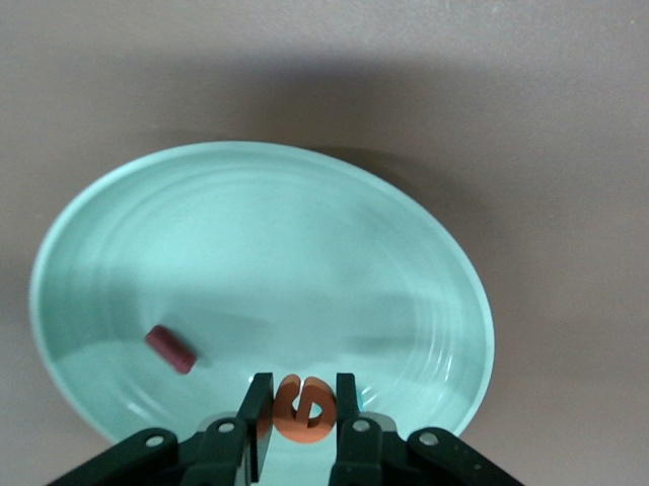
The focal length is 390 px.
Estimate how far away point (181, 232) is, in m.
0.166
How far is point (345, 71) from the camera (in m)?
0.140
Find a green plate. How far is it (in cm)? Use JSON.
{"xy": [264, 243], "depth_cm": 16.8}
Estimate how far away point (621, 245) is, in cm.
16.6
